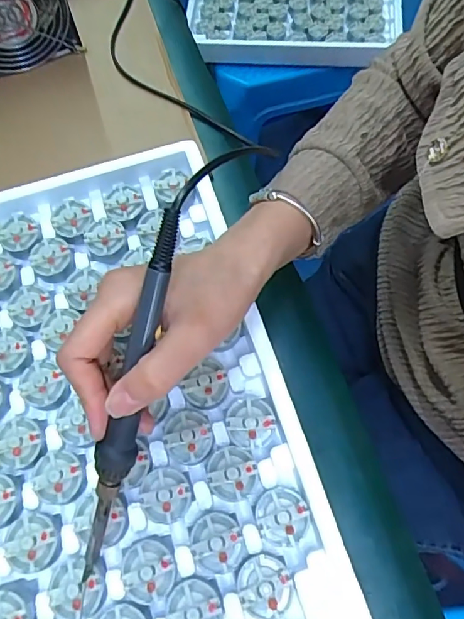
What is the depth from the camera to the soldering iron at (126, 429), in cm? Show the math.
Edge pixels: (161, 225), (97, 560)
True span parallel to the image plane: about 18.1 cm
Span in pixels = sqrt((161 - 97)^2 + (560 - 225)^2) = 341 px
Focal length: about 490 px
Depth = focal length * true span / span in pixels = 490 * 18.1 / 341 = 26.0 cm
